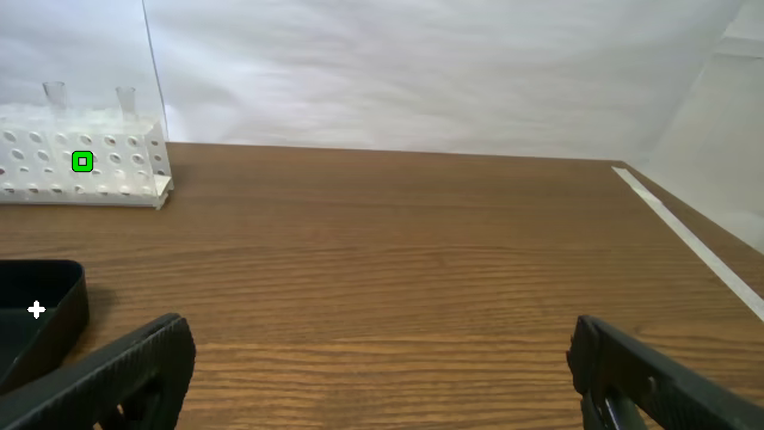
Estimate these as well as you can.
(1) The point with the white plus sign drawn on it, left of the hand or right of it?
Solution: left
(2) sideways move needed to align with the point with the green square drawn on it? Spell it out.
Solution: three hundred fourteen millimetres to the left
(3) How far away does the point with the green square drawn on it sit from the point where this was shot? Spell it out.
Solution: four hundred two millimetres
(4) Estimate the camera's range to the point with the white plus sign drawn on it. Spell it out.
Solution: three hundred four millimetres
